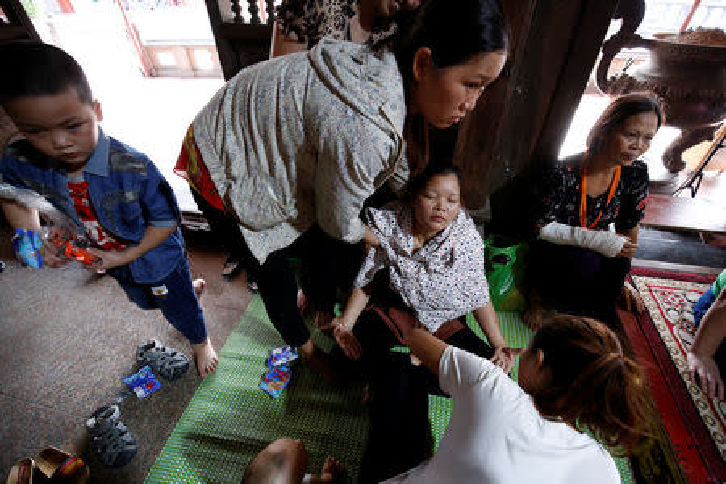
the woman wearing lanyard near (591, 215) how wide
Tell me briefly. Probably around 0.36 metres.
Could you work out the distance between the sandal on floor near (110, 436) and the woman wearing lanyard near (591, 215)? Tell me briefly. 1.65 metres
